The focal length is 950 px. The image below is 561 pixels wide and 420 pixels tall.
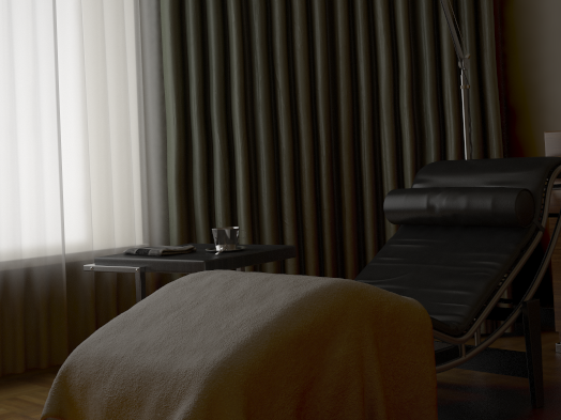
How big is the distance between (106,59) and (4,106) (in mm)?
518

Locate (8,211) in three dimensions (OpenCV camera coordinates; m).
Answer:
(-1.08, 0.00, 3.81)

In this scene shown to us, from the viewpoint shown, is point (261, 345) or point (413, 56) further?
point (413, 56)

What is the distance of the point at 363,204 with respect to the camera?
434cm

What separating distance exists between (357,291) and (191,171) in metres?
1.98

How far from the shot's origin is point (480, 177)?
11.0ft

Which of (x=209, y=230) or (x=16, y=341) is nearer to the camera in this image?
(x=16, y=341)

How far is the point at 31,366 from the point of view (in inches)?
154

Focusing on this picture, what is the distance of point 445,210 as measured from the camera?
3255mm

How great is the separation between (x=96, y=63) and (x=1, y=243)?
2.86 ft

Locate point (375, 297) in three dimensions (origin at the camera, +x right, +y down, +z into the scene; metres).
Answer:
(0.25, 0.23, 2.52)

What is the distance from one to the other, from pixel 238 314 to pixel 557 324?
1.90 metres

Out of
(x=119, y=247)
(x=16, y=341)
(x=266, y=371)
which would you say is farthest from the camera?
(x=119, y=247)

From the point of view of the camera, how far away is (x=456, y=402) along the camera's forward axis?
3.19m

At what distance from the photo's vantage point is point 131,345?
2438mm

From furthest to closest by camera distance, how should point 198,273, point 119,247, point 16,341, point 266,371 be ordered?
point 119,247
point 16,341
point 198,273
point 266,371

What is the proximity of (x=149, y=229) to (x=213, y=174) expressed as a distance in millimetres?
375

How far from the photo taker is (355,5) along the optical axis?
167 inches

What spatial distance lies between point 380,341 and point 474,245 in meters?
0.79

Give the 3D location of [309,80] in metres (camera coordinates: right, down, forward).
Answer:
(0.13, -0.59, 4.25)

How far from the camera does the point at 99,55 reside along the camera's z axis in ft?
13.4

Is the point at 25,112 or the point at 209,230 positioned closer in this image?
the point at 25,112

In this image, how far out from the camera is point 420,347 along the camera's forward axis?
8.61 feet
